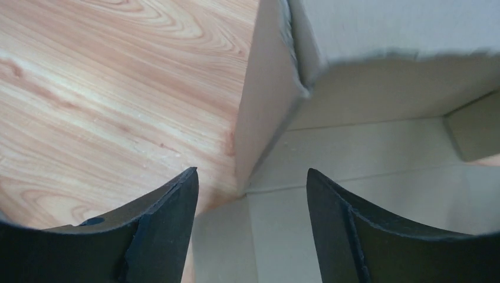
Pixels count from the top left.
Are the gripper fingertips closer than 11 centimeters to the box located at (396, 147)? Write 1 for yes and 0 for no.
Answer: 0
